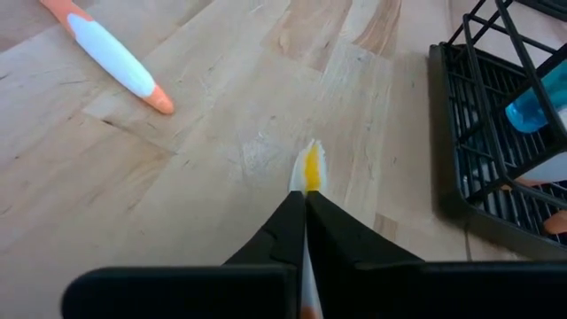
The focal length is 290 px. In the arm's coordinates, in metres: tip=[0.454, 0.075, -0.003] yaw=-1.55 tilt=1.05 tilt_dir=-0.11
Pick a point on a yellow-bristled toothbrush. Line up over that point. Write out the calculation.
Yellow-bristled toothbrush: at (309, 173)
Where the gripper would land: (303, 215)
Offset right in the image ~ 0.003 m
Offset up in the image ~ 0.020 m
Image right, in the arm's axes = (cos(yaw), sin(yaw)) = (cos(-1.55), sin(-1.55)) = (0.021, -1.000)
Image up, in the arm's axes = (-sin(yaw), cos(yaw)) = (1.000, 0.021)
Move = offset right * image right + offset up * image up = 0.003 * (0.021, -1.000) + 0.020 * (1.000, 0.021) = (0.020, -0.003) m
Target = tip + move = (0.454, 0.075) + (0.020, -0.003) = (0.474, 0.072) m
Length of the move = sqrt(0.020**2 + (-0.003)**2) = 0.02022 m
Lined up before the move (within 0.02 m)? 0.02022 >= 0.02, so no
